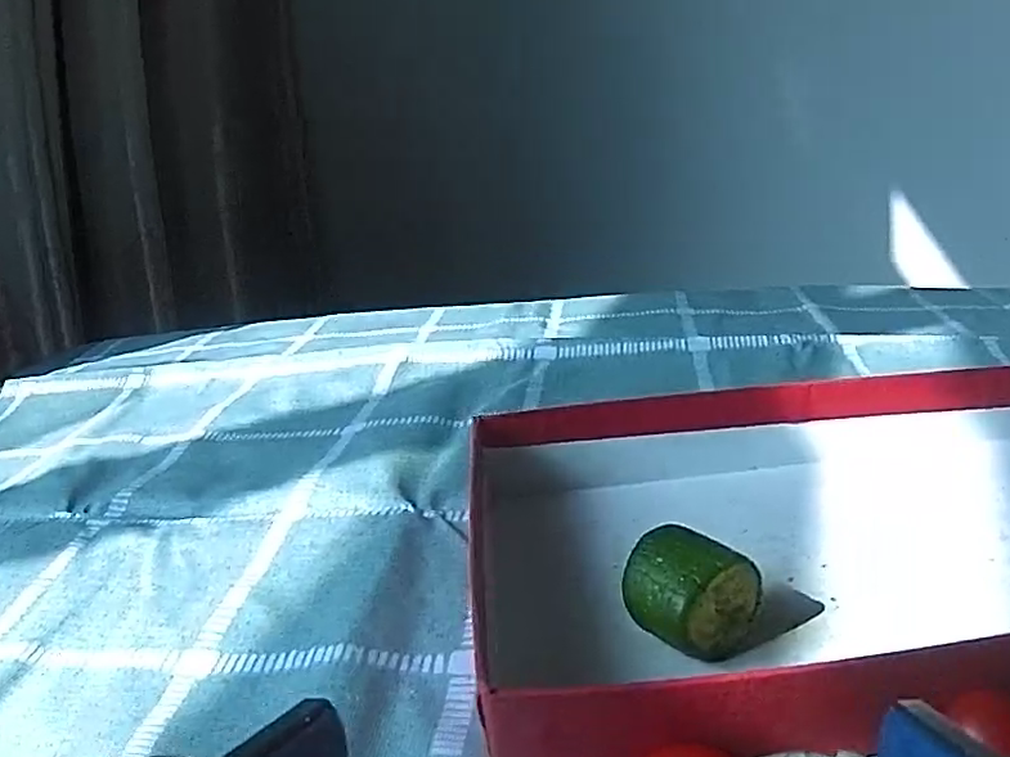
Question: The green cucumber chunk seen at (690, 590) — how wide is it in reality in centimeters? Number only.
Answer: 4.0

